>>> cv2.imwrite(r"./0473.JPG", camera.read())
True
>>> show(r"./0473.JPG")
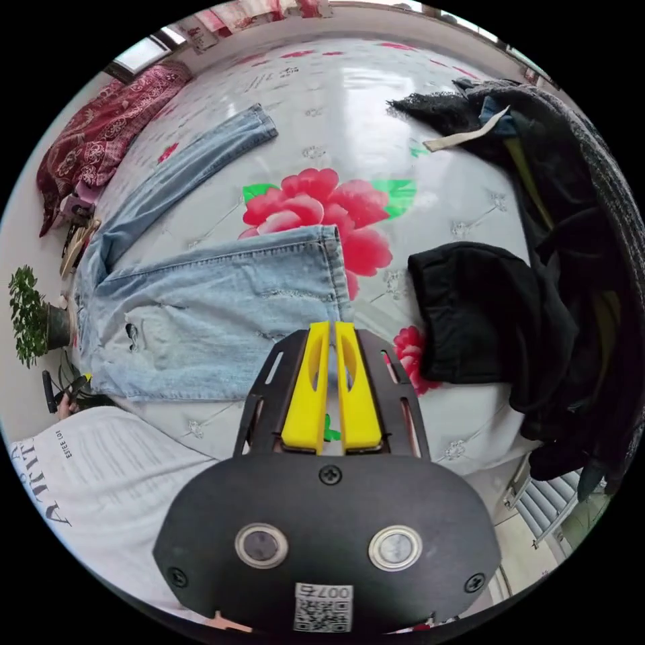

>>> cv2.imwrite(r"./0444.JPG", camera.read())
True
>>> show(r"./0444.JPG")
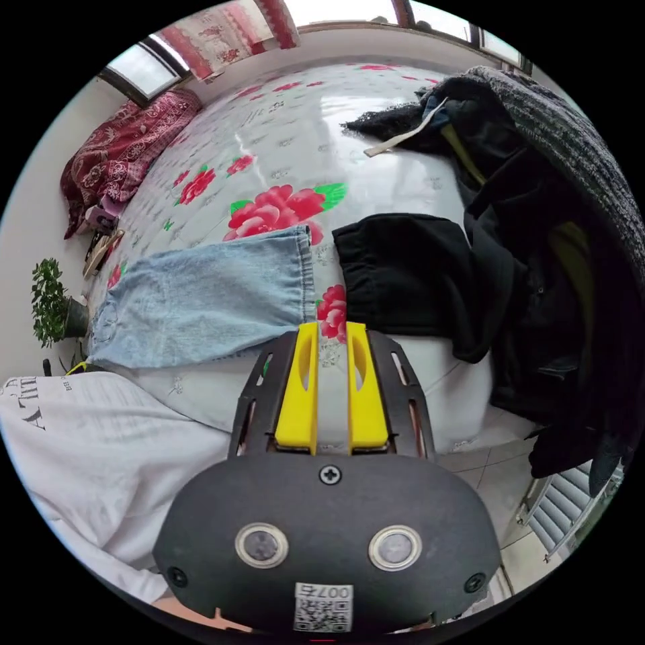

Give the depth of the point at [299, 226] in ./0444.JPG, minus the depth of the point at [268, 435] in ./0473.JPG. 18.0 cm
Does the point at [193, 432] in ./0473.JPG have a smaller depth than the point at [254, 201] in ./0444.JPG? Yep
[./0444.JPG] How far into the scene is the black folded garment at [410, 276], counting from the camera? 20.7 cm
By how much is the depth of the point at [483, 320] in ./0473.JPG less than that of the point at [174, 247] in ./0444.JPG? 16.6 cm
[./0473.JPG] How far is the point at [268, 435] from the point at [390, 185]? 26.9 cm
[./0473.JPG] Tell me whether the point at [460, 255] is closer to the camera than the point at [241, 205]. Yep
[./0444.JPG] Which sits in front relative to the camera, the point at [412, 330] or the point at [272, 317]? The point at [412, 330]
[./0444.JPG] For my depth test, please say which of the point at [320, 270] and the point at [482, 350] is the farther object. The point at [320, 270]
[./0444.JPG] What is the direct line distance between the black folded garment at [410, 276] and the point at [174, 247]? 48.4 cm
